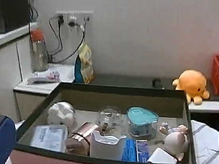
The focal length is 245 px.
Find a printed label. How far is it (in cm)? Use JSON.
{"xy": [50, 136], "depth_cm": 38.4}
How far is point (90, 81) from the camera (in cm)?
145.4
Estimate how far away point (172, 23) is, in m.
1.388
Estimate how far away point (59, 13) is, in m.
1.509
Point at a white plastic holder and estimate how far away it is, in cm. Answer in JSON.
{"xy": [106, 144], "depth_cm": 34.4}
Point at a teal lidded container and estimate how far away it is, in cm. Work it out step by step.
Pixel: (141, 120)
Edges: (127, 122), (156, 123)
Apparent size = sqrt((156 - 127)^2 + (123 - 122)^2) = 29 px
Actual size ≈ 5.3 cm
Distance = focal length * actual size / apparent size = 245 * 5.3 / 29 = 44.8 cm
